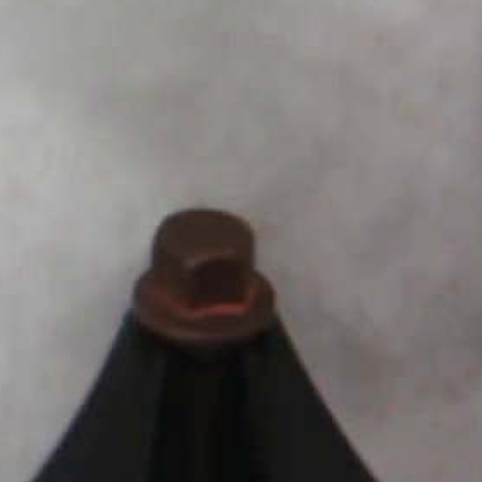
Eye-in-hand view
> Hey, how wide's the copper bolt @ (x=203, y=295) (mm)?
approx. 15 millimetres
